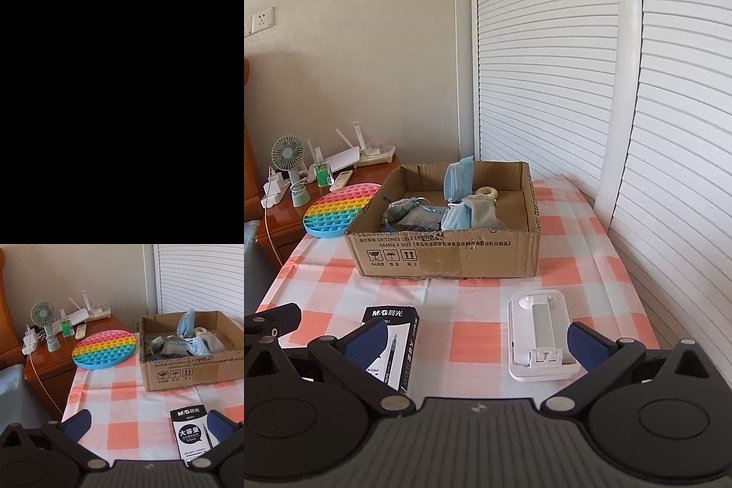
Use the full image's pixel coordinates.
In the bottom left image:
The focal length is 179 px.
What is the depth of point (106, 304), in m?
1.001
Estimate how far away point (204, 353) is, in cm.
38.8
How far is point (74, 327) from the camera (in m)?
0.815
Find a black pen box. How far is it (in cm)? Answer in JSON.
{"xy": [190, 433], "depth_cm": 26.5}
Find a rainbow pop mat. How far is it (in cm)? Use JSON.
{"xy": [105, 348], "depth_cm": 50.8}
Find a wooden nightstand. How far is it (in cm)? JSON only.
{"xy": [55, 364], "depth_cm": 60.5}
